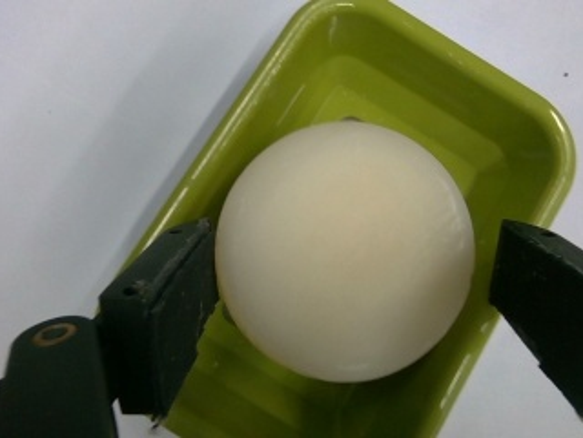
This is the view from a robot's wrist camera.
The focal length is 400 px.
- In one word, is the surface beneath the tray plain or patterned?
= Plain
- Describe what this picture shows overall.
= A smooth, round, off-white object sits in a rectangular green tray with rounded corners. Dark gripper fingers reach in from the left and right sides. The tray rests on a plain pale surface.
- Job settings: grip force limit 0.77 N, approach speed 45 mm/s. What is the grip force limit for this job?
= 0.77 N
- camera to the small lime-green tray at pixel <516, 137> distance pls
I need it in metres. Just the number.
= 0.116
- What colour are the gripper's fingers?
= Black
